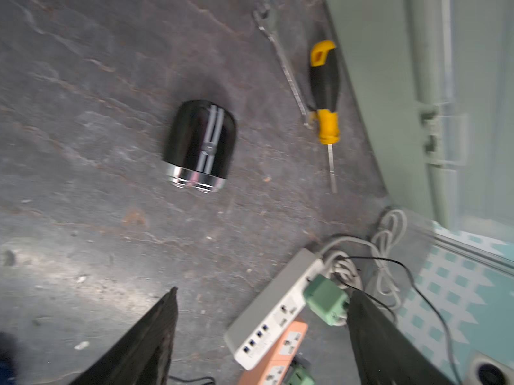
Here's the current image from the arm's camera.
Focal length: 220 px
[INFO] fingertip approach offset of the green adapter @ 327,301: 12 cm
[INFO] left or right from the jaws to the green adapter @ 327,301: Right
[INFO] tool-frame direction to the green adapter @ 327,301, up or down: Down
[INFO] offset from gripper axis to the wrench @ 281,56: Right 2 cm; up 10 cm
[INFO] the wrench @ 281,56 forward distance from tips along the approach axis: 20 cm
